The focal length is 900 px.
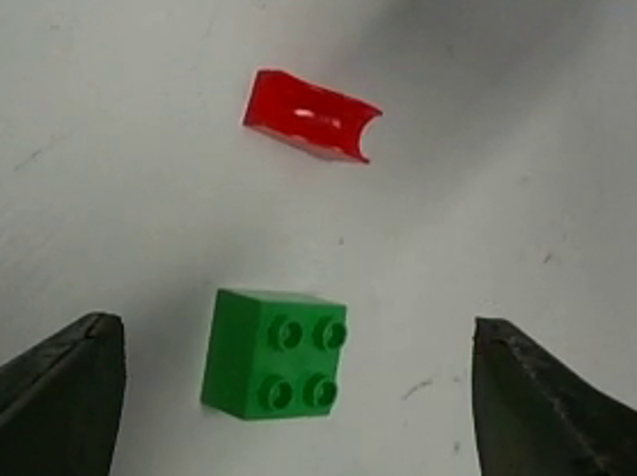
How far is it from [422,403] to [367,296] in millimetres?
51

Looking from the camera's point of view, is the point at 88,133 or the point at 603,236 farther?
the point at 603,236

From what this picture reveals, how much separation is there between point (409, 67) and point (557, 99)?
8.8 centimetres

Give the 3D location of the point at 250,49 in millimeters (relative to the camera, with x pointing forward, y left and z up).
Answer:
(240, 18, 50)

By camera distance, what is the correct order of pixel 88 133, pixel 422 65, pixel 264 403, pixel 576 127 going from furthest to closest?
pixel 576 127
pixel 422 65
pixel 264 403
pixel 88 133

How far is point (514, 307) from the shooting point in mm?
343

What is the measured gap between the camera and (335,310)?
0.248 metres

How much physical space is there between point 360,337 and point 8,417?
0.631 ft

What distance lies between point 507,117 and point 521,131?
1.0 centimetres

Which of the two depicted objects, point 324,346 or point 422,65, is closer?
point 324,346

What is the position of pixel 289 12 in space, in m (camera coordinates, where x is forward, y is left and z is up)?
(0.247, 0.008, 0.062)

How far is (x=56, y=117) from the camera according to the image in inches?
8.03

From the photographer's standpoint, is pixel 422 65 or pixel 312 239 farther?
pixel 422 65

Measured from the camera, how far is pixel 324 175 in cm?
26.5

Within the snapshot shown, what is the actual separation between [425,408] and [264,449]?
7.3 cm

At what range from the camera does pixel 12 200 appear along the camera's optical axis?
0.653 feet

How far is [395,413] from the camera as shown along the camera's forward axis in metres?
0.302

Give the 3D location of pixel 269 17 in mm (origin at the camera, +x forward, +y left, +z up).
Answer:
(242, 13, 60)

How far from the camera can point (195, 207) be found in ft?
0.767

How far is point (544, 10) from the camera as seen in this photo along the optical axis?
13.04 inches

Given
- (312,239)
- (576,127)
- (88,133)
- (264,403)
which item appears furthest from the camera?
(576,127)

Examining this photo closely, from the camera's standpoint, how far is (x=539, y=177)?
0.343m

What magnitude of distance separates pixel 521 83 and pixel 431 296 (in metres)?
0.086
